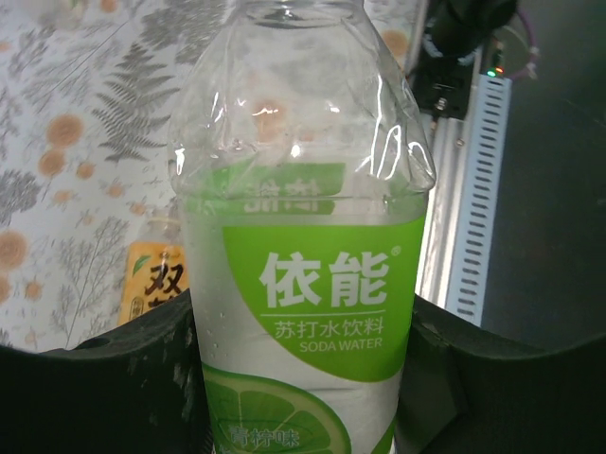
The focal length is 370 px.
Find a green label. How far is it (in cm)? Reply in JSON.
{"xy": [329, 288], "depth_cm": 7.3}
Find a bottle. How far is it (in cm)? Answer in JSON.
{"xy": [299, 160], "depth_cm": 7.0}
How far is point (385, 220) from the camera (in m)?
0.071
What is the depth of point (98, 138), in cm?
42.5
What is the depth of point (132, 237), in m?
0.402
